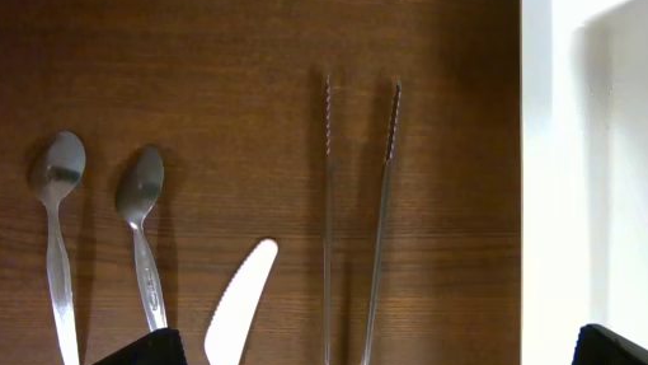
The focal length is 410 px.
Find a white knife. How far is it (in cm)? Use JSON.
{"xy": [230, 324], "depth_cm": 23.8}
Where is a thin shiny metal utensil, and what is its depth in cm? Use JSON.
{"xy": [397, 99], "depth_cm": 24.8}
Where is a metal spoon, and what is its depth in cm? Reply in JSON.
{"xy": [57, 169], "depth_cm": 23.0}
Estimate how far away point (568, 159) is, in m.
0.26
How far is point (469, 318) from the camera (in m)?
0.25
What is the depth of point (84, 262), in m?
0.23
